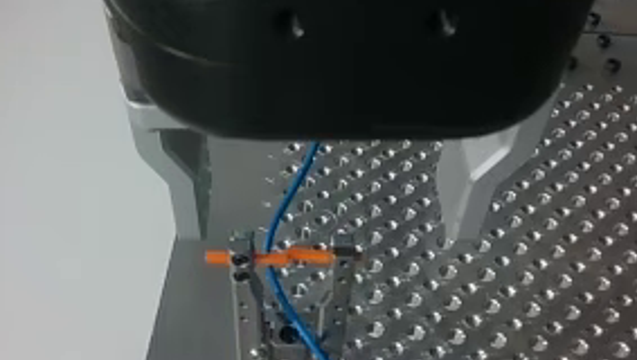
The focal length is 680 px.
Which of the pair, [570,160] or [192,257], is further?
[570,160]

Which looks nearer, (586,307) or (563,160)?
(586,307)

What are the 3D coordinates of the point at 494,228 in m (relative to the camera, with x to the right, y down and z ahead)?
(0.100, 0.028, 0.397)

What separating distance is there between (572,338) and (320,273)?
0.130 metres

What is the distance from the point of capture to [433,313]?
35.6cm

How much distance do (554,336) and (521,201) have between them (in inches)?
3.58

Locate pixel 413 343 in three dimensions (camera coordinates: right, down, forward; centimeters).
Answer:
(4.7, 8.1, 34.2)

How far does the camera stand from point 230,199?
40.3 centimetres

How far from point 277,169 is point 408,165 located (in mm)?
82

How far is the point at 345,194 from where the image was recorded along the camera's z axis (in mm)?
410

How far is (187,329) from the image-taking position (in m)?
0.341

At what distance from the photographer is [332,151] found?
17.13 inches

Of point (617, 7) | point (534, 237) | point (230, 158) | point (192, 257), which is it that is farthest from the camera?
point (617, 7)

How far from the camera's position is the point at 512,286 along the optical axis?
0.370m

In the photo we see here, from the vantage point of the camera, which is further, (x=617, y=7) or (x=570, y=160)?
(x=617, y=7)

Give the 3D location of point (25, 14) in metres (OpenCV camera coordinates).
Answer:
(-0.677, -0.383, 1.558)

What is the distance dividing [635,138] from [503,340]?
0.189 m

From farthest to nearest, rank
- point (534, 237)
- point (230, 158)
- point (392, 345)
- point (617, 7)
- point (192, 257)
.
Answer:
point (617, 7) > point (230, 158) > point (534, 237) > point (192, 257) > point (392, 345)

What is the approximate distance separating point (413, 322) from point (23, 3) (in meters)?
1.529

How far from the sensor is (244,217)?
394 millimetres

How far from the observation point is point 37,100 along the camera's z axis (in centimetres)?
132.1

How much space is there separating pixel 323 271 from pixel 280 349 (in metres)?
0.166

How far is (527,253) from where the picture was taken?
15.22 inches
